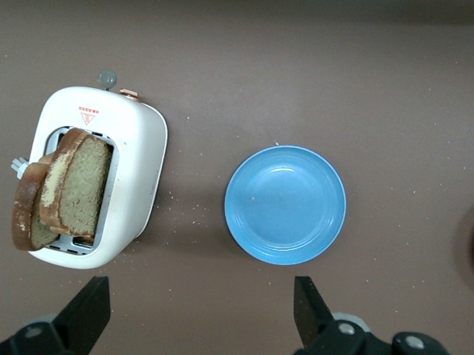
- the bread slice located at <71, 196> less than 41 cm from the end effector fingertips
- yep
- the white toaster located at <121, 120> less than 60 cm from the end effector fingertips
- yep
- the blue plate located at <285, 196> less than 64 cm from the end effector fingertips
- yep
